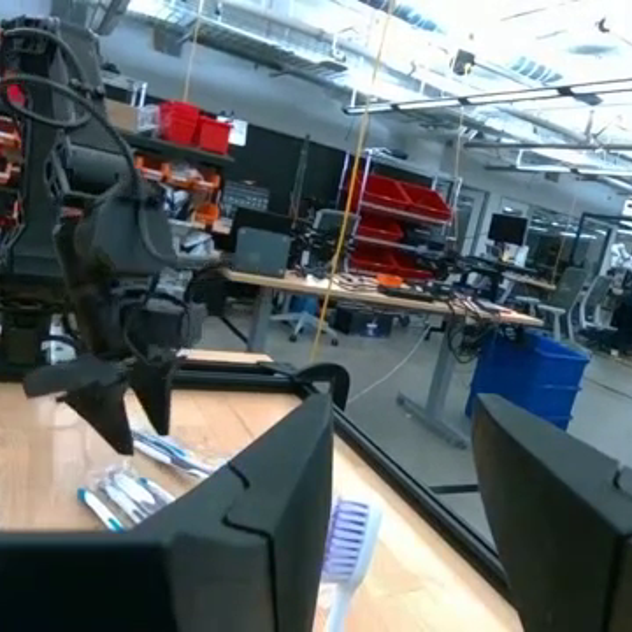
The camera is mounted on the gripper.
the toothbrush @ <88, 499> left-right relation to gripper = left
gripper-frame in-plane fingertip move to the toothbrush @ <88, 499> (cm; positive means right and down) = (-22.3, 24.6)
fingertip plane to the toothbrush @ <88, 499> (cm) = 28.4
